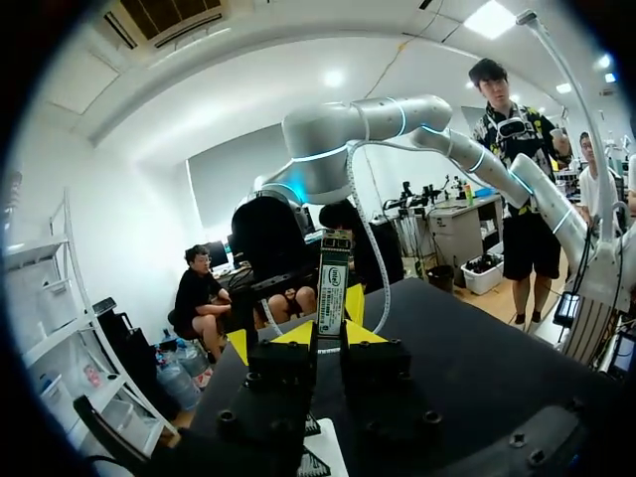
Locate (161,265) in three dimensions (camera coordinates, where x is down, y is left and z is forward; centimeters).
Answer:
(28.1, 205.1, 196.5)

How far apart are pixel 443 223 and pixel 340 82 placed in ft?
6.775

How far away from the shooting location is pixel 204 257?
155.2 centimetres

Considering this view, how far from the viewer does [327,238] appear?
4.09 inches

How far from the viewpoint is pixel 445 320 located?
1.317 feet

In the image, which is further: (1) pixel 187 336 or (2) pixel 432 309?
(1) pixel 187 336

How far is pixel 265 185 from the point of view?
1.119ft

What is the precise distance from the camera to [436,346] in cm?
33.7

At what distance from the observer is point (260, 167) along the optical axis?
268.0 cm

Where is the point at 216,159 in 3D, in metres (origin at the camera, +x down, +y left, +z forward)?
(-1.228, 1.646, 2.586)

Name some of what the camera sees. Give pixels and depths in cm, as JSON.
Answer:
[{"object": "slim green-and-silver optical module", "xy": [333, 283], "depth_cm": 10.2}]

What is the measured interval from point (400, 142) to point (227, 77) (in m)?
2.478

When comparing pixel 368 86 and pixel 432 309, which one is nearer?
pixel 432 309

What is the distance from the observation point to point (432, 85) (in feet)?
7.417

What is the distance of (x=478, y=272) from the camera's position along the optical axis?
1.480 metres

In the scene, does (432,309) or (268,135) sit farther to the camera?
(268,135)

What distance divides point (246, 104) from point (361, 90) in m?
1.542

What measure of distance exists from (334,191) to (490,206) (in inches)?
91.36
